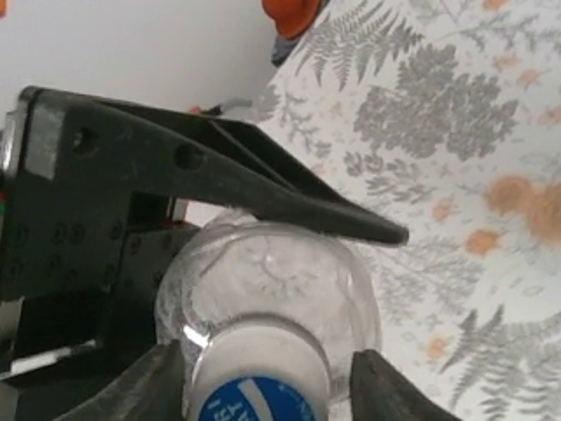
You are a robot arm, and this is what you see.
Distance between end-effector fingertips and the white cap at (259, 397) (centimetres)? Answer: 1.4 cm from the fingertips.
